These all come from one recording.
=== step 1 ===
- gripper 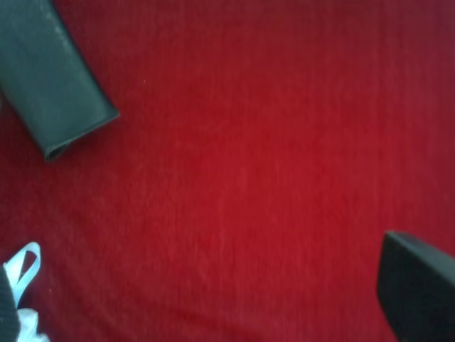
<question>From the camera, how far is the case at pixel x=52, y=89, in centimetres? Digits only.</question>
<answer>36.3</answer>
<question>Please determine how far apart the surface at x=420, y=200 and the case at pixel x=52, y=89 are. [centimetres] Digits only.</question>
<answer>34.0</answer>
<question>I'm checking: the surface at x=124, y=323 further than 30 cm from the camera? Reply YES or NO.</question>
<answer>YES.</answer>
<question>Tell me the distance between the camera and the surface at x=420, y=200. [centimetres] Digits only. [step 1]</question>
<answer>40.9</answer>
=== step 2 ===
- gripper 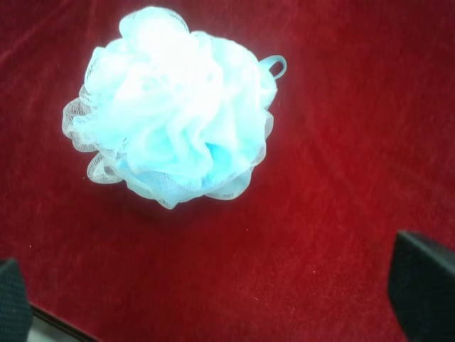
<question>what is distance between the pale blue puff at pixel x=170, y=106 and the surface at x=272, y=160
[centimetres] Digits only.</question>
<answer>11.9</answer>
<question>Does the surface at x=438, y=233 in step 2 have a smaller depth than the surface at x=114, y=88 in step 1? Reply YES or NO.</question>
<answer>YES.</answer>
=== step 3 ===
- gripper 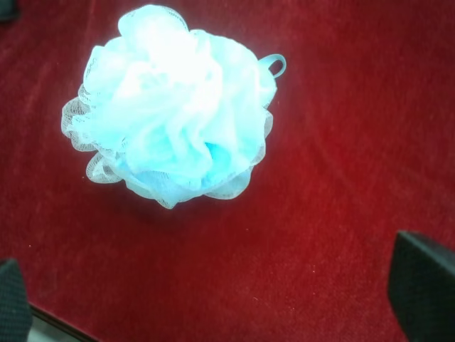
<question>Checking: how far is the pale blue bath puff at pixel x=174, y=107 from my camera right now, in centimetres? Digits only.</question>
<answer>26.8</answer>
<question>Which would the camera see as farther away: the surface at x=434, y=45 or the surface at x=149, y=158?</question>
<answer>surface at x=434, y=45</answer>
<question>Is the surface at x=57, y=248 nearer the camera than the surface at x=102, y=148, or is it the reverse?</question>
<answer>surface at x=102, y=148</answer>
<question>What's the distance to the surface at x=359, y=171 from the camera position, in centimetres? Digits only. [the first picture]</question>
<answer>40.7</answer>
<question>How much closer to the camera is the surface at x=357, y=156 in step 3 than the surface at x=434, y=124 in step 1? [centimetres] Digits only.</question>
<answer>6.7</answer>
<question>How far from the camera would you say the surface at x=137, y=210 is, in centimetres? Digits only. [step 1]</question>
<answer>38.4</answer>
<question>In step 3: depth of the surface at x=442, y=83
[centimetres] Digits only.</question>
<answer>36.9</answer>
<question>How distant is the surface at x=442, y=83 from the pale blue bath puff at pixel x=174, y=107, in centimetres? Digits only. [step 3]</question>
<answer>23.7</answer>
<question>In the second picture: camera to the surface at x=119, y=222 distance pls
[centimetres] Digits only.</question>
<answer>35.3</answer>
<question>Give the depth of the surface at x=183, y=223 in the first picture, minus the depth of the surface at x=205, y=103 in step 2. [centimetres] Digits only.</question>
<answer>11.4</answer>
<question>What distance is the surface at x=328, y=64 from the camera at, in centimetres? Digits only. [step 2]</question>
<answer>38.7</answer>
